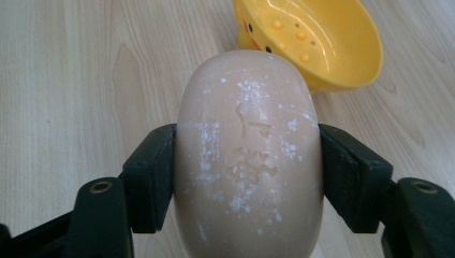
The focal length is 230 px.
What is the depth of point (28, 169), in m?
0.168
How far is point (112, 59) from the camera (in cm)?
20.1
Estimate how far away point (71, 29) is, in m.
0.209
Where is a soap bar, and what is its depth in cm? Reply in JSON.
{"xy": [248, 162], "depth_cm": 6.9}
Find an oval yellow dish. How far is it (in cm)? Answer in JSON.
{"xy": [318, 32], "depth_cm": 19.8}
